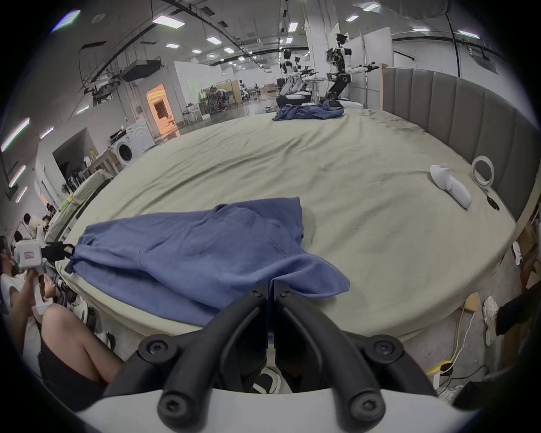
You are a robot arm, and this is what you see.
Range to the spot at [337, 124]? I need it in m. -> 0.523 m.
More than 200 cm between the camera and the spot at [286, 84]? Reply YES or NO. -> YES.
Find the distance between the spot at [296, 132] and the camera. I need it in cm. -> 48.9 cm.
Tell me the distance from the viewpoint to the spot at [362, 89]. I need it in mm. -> 2313 mm.
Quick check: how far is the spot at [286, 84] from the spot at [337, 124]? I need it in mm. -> 3788 mm.
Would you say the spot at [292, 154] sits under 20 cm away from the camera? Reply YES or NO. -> NO.
